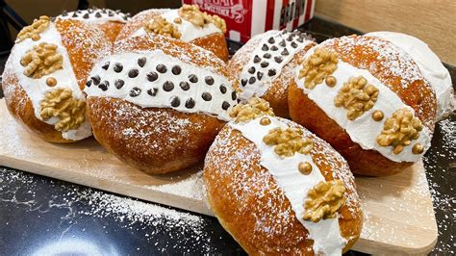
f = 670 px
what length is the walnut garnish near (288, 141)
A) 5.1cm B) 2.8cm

B

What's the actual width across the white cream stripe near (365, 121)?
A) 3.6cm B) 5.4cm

A

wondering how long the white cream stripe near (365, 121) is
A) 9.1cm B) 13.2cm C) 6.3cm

A

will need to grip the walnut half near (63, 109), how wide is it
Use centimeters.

2.3cm.

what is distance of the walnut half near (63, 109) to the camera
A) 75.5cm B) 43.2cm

B

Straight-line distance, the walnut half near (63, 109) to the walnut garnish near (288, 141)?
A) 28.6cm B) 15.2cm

B

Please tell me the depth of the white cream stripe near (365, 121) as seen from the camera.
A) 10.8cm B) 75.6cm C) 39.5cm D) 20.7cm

C

